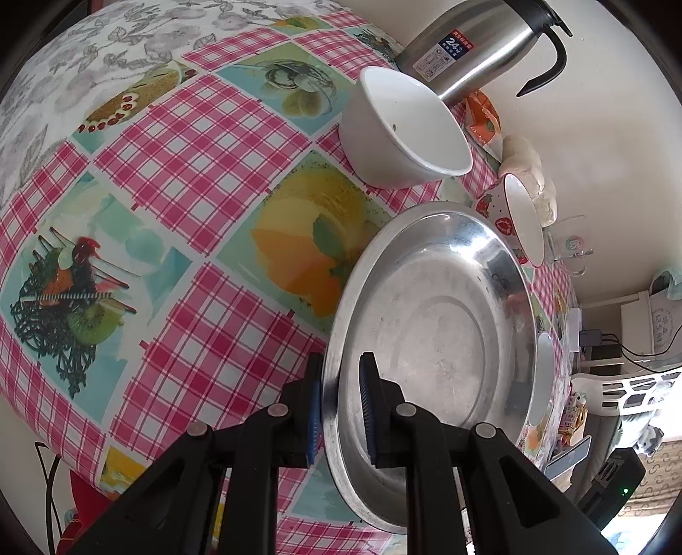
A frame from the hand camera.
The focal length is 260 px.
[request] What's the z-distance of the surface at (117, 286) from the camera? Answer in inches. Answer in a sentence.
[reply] The z-distance from the camera to the surface at (117, 286) is 4.3 in.
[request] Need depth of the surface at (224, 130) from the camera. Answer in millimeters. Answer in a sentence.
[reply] The distance between the lens and the surface at (224, 130) is 152 mm.
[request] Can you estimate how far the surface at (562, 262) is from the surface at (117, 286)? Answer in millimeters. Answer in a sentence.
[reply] The distance of the surface at (117, 286) from the surface at (562, 262) is about 797 mm.
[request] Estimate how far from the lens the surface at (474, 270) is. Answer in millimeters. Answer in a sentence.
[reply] Measured from the camera, the surface at (474, 270) is 199 mm away.
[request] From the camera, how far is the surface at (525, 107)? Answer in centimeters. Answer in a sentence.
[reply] The camera is separated from the surface at (525, 107) by 32.0 cm.
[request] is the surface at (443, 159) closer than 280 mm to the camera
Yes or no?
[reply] Yes.
